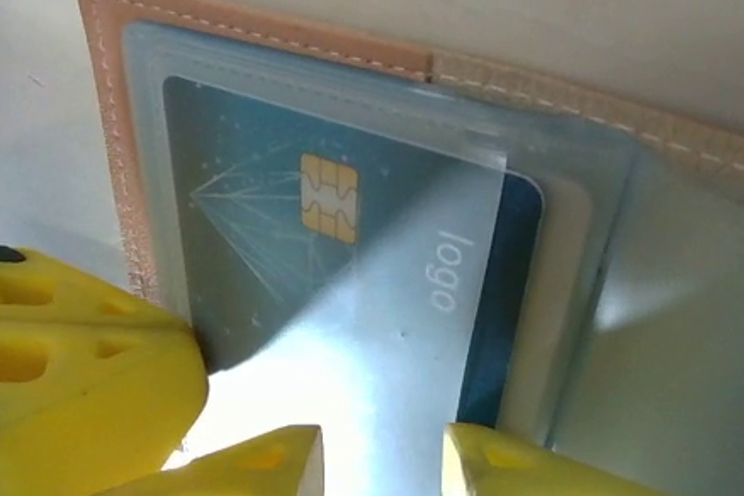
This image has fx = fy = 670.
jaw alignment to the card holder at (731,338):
3.7 cm right and 2.9 cm up.
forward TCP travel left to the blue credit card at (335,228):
0.7 cm.
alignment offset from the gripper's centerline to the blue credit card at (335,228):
0.7 cm left and 3.3 cm up.
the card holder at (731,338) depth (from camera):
7.1 cm.
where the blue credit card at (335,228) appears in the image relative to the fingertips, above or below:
Above.
